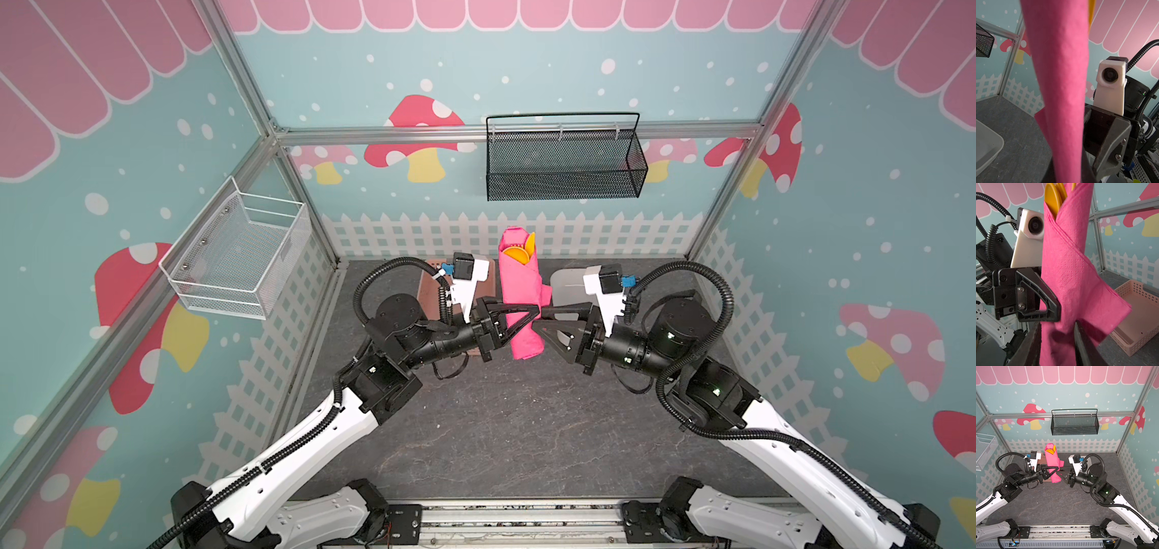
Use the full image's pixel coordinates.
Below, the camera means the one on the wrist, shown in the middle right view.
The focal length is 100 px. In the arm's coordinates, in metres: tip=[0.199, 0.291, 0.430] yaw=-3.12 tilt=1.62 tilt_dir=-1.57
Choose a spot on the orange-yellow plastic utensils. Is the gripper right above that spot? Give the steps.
Orange-yellow plastic utensils: pixel (1054, 199)
Where the gripper would land: (1056, 328)
Gap right in the picture ~ 0.029 m
Gap up in the picture ~ 0.032 m
Picture right, in the arm's axes = (cos(yaw), sin(yaw)) = (cos(-3.12), sin(-3.12)) = (-1.000, -0.022)
Picture up, in the arm's axes = (-sin(yaw), cos(yaw)) = (0.022, -1.000)
Move = gap right * picture right + gap up * picture up = 0.029 * (-1.000, -0.022) + 0.032 * (0.022, -1.000) = (-0.028, -0.033) m
Target = tip + move = (0.199, 0.291) + (-0.028, -0.033) = (0.171, 0.258) m
Distance to move = sqrt((-0.028)**2 + (-0.033)**2) = 0.043 m
Lined up (within 0.02 m)? 0.043 >= 0.02, so no
